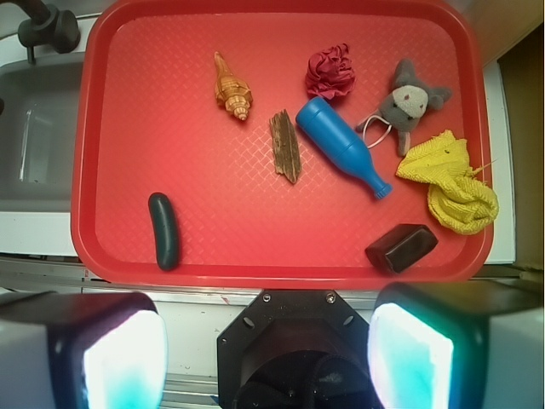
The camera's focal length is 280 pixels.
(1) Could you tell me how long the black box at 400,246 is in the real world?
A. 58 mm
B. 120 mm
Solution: A
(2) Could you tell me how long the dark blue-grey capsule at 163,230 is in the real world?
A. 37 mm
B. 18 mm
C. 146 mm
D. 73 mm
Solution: D
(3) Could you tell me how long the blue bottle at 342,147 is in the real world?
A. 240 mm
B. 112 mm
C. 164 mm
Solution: B
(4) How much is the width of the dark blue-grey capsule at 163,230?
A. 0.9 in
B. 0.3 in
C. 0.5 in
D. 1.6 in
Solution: A
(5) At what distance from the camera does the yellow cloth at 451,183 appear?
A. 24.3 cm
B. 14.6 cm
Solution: A
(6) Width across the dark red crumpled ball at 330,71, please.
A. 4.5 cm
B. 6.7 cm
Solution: A
